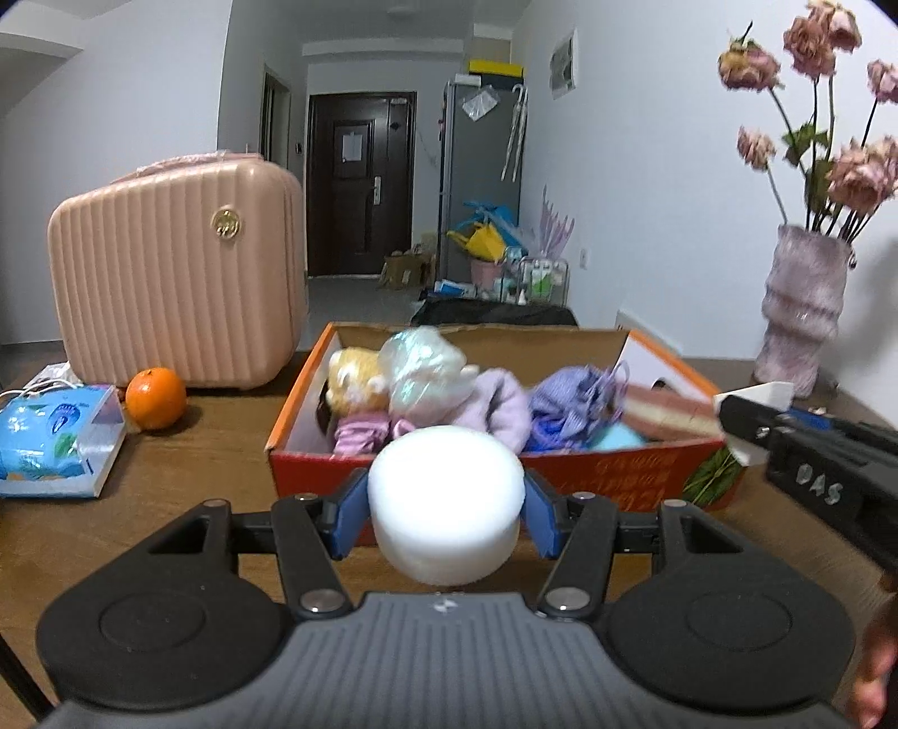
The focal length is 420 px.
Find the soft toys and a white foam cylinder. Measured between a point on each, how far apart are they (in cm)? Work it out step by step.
Soft toys: at (427, 387), depth ≈ 25.8 cm
White foam cylinder: at (445, 499), depth ≈ 12.5 cm
Gap across the image ≈ 3.3 cm
Depth gap = 25.8 - 12.5 = 13.3 cm
Straight-line distance = √(gap across the image² + depth gap²) = √(3.3² + 13.3²) = 13.7 cm
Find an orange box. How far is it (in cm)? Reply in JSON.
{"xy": [599, 476], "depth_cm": 22.5}
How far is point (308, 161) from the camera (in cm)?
395.1
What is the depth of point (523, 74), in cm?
240.1
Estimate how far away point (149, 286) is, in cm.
33.1
